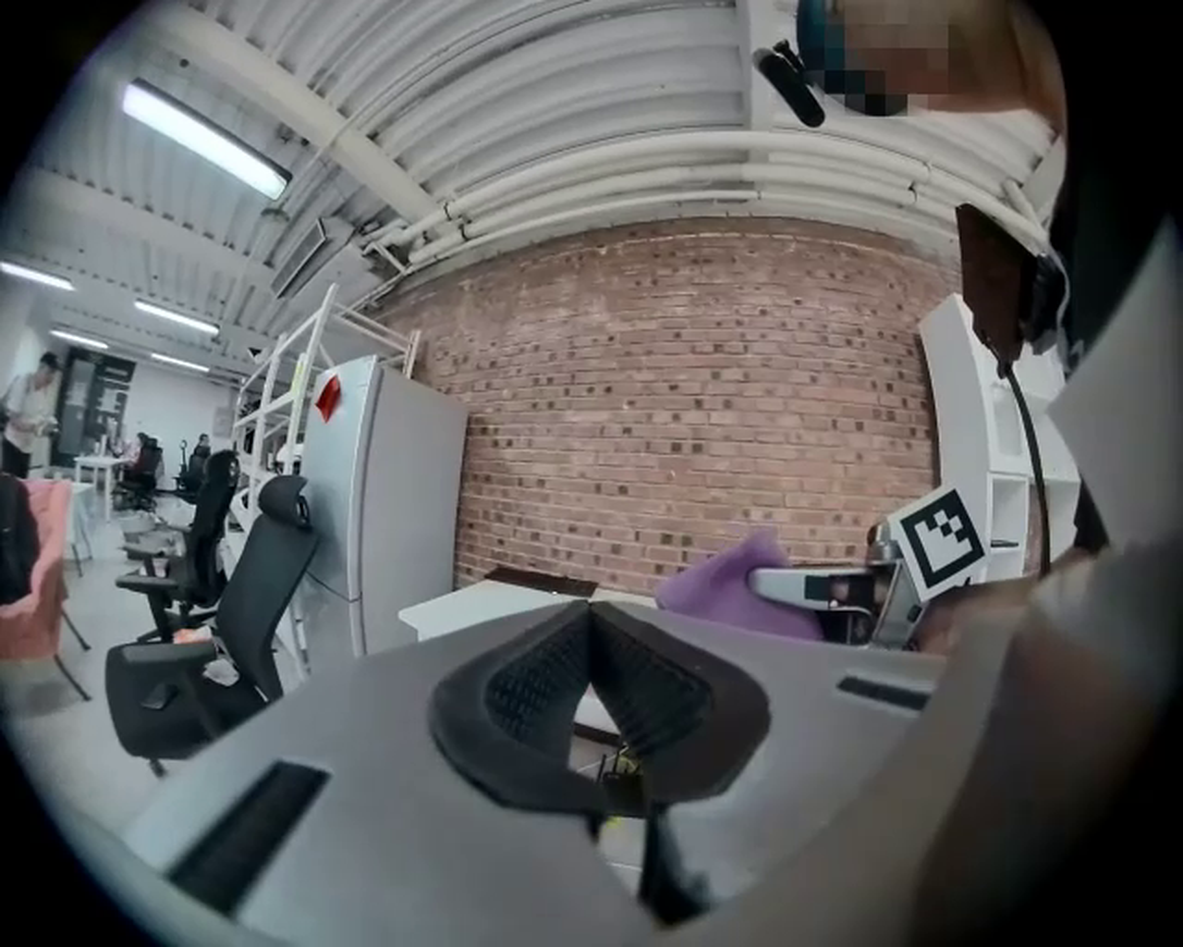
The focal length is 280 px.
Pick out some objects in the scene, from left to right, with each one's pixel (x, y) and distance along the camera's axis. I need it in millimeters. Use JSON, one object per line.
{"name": "silver refrigerator", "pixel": [381, 461], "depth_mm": 856}
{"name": "white desk", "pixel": [483, 602], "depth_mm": 830}

